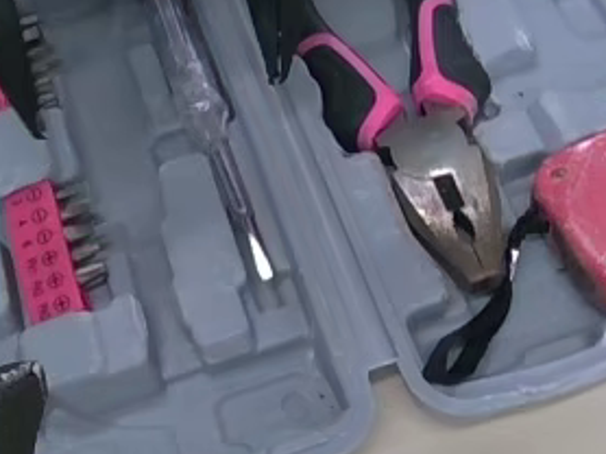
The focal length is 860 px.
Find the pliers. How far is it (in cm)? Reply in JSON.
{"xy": [410, 108], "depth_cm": 25.6}
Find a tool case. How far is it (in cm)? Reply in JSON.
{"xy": [201, 437], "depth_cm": 22.5}
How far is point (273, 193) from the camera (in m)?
0.241
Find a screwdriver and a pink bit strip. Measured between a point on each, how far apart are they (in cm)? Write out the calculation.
Screwdriver: pixel (197, 108), depth ≈ 26.1 cm
Pink bit strip: pixel (40, 219), depth ≈ 25.0 cm
Gap across the image ≈ 5.7 cm
Depth gap = 26.1 − 25.0 = 1.1 cm
Straight-line distance = √(gap across the image² + depth gap²) = √(5.7² + 1.1²) = 5.8 cm
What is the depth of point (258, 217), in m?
0.243
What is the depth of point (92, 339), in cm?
23.2
